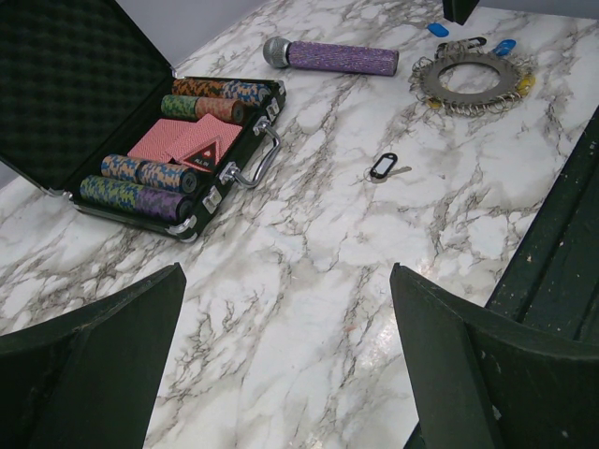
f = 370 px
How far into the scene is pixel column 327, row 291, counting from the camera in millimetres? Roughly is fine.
382 millimetres
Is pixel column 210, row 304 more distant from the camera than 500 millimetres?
no
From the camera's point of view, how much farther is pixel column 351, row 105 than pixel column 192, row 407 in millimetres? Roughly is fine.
221 millimetres
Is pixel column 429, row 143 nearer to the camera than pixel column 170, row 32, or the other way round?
pixel column 429, row 143
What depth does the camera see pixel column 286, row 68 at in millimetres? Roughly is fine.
657 millimetres
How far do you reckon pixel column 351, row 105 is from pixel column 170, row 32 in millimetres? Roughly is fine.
430 millimetres
